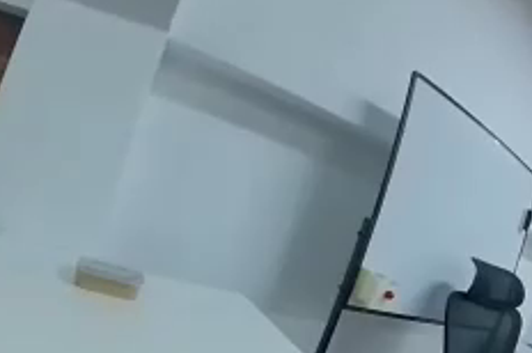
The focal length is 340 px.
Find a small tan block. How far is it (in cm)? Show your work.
Pixel: (106, 285)
Opposite edges: (72, 270), (138, 286)
Size in pixels = √((138 - 72)² + (286 - 270)²) = 68 px
Physical size ≈ 15.7 cm
Distance = focal length × physical size / size in pixels = 340 × 15.7 / 68 = 78.5 cm
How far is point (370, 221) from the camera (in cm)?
112.9
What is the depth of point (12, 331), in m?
0.473
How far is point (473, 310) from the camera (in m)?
1.135
